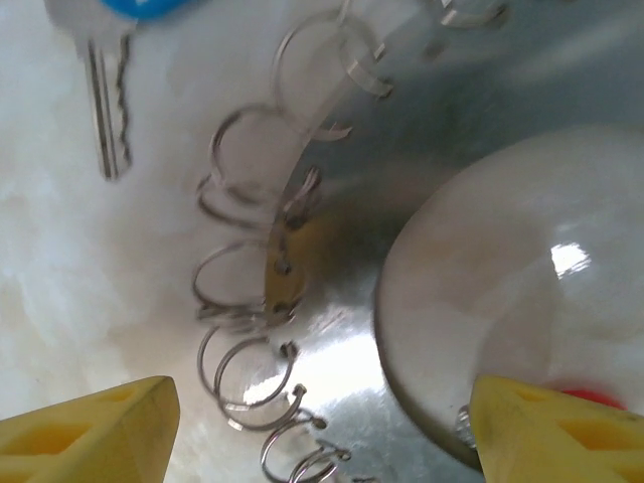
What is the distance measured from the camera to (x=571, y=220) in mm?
84

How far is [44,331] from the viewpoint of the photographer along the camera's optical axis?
0.389 feet

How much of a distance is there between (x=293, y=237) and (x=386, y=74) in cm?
4.2

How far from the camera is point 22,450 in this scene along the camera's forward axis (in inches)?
2.60

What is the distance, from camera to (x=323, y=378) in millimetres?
106

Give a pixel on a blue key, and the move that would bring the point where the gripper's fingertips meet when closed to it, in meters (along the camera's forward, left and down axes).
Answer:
(106,111), offset (0.002, 0.053, -0.068)

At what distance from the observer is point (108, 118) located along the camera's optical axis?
0.10 meters

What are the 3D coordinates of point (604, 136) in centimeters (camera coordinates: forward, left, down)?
(7.8, -5.6, -2.2)

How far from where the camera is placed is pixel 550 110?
3.08 inches

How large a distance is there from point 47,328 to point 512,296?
130 mm

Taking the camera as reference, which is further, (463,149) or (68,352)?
(68,352)

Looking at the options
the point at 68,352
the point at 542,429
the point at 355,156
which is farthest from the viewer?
the point at 68,352

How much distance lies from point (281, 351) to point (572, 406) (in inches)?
2.61

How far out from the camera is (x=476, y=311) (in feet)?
0.30

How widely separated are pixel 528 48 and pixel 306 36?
0.145ft

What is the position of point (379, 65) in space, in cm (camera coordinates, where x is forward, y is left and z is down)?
(8.1, -1.2, -3.7)

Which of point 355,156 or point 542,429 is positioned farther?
point 355,156

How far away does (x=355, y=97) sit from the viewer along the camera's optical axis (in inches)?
3.31

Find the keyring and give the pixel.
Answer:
(467, 427)
